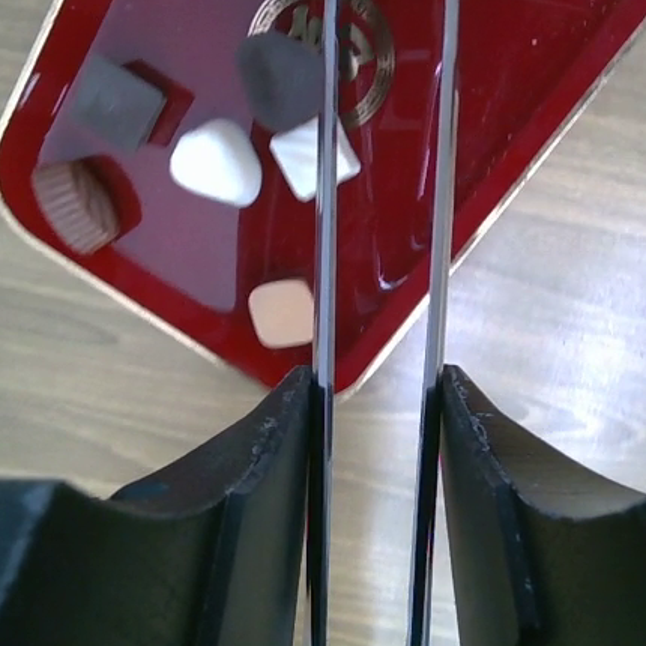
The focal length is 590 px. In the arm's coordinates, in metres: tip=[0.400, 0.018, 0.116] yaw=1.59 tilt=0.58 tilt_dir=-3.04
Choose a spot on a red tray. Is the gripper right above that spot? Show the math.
Red tray: at (553, 12)
Where the gripper would land: (392, 279)
Error right in the picture ~ 0.059 m
Error up in the picture ~ 0.099 m
Picture right, in the arm's axes = (cos(yaw), sin(yaw)) = (cos(1.59), sin(1.59)) = (-0.019, 1.000)
Picture up, in the arm's axes = (-sin(yaw), cos(yaw)) = (-1.000, -0.019)
Move = error right * picture right + error up * picture up = 0.059 * (-0.019, 1.000) + 0.099 * (-1.000, -0.019) = (-0.100, 0.057) m
Goal = tip + move = (0.400, 0.018) + (-0.100, 0.057) = (0.300, 0.075) m
Length of the move = sqrt((-0.100)**2 + 0.057**2) = 0.115 m
Lined up (within 0.02 m)? 0.115 >= 0.02, so no
